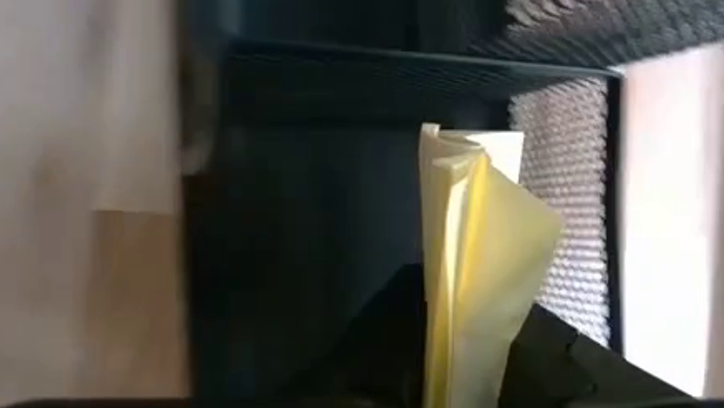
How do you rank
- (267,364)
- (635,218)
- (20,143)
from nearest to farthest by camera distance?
(20,143) < (267,364) < (635,218)

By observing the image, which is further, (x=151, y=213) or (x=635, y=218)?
(x=635, y=218)

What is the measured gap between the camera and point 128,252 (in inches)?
5.19

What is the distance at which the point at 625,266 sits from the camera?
0.669 ft

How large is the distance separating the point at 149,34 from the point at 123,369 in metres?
0.079

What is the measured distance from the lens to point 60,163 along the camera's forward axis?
0.125m

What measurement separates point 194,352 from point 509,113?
115 millimetres

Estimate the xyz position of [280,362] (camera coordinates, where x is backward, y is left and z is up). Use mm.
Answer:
(-145, 21, -42)

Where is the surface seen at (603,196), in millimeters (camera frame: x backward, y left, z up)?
(-192, -89, 3)

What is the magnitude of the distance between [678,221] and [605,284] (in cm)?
5.5

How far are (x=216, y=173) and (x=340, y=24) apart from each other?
0.052 m

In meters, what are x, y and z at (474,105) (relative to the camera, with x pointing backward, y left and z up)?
(-0.165, -0.035, 0.030)

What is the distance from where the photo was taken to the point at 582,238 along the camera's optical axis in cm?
18.7

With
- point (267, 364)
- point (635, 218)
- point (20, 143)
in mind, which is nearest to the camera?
point (20, 143)

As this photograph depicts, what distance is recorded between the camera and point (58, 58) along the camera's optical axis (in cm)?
12.4

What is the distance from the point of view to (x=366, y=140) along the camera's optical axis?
152 millimetres

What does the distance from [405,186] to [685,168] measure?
0.460ft

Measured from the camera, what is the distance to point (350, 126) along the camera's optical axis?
15.0 centimetres

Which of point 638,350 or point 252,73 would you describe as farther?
point 638,350

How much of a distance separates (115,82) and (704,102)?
230mm

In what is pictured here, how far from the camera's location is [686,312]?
223mm

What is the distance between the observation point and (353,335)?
0.075 meters

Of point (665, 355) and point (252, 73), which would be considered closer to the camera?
point (252, 73)
